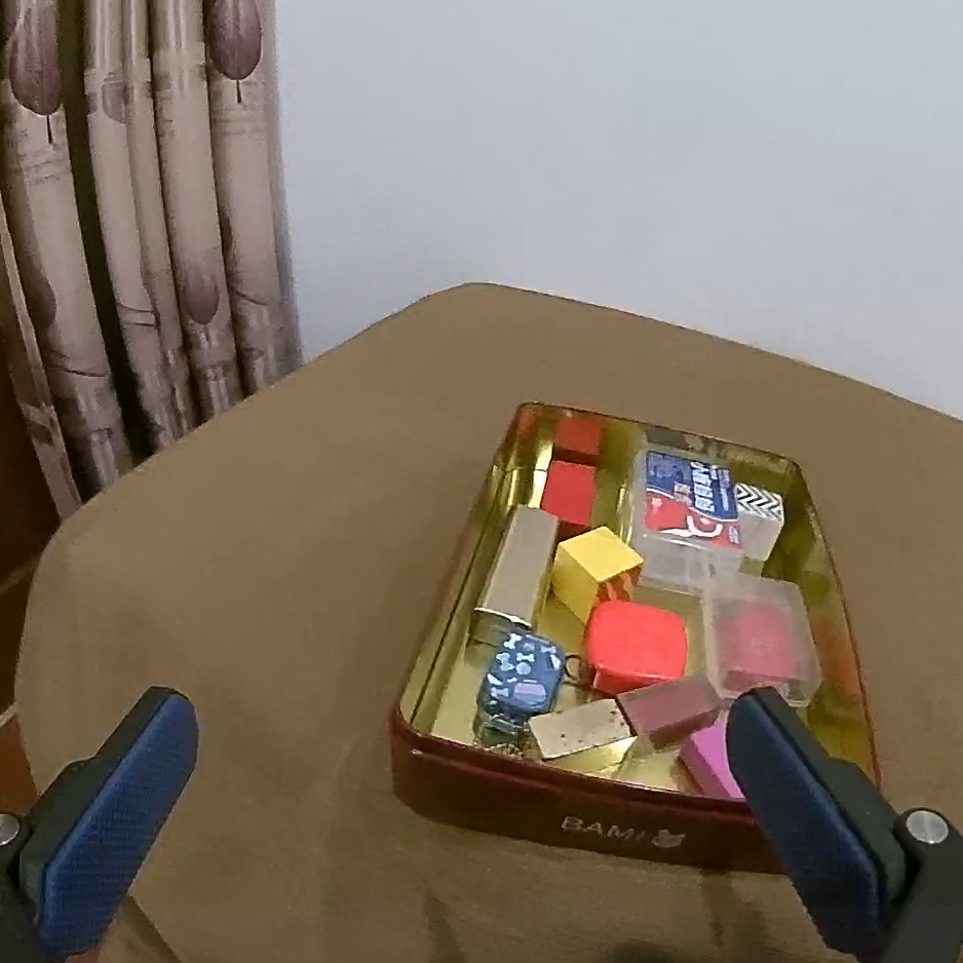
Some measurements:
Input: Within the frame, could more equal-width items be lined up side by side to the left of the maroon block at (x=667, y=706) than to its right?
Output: yes
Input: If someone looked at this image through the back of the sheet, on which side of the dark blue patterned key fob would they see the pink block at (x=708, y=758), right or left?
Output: left
